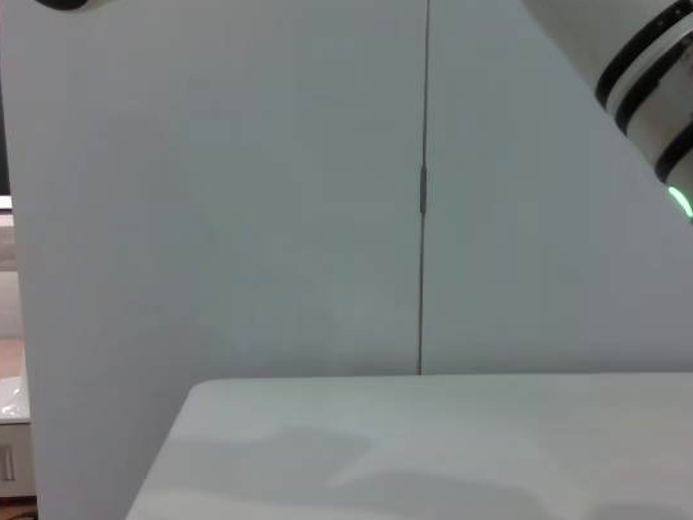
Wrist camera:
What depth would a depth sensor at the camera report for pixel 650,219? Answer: Roughly 29 inches
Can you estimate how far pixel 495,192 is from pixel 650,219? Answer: Roughly 6 inches
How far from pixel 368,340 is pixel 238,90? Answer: Roughly 10 inches
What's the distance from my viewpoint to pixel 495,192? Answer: Roughly 29 inches
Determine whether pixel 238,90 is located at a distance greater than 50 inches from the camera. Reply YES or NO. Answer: NO
